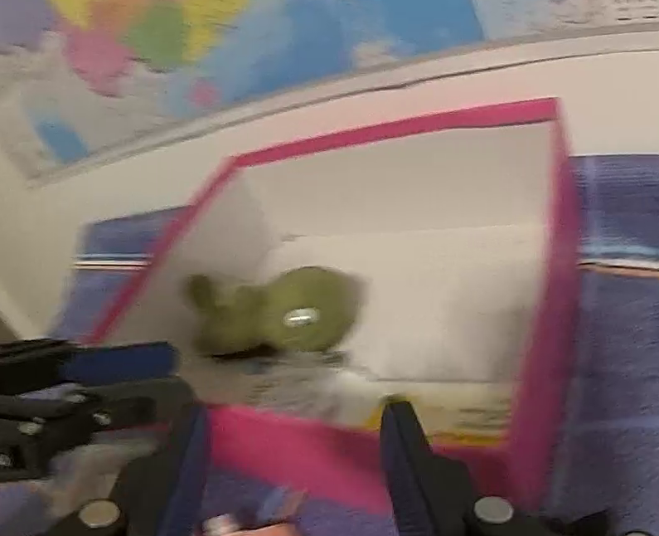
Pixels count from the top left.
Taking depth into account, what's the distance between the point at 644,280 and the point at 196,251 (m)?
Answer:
Estimated: 0.348 meters.
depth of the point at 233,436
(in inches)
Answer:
It's roughly 10.0 inches from the lens.
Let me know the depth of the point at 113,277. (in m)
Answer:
Roughly 0.637 meters from the viewpoint.
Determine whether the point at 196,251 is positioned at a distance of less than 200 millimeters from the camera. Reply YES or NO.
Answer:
NO
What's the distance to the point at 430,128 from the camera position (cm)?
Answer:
Close to 35.3 centimeters.
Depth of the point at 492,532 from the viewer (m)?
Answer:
I'd say 0.070 meters.
